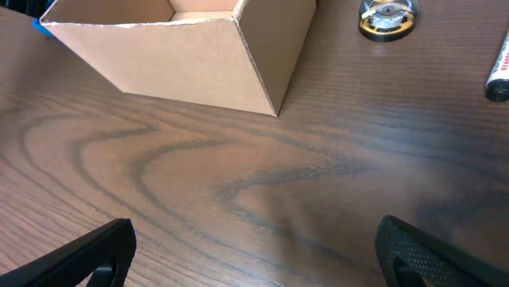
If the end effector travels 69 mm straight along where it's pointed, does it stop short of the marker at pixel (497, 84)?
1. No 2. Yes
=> 2
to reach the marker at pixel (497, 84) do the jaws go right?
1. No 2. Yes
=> 2
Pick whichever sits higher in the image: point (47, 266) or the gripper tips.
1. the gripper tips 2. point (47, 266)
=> 1
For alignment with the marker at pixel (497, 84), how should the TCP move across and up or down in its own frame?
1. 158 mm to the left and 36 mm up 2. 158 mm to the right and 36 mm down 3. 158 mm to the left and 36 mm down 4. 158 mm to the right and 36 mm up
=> 4
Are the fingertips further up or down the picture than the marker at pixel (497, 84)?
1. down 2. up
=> 1
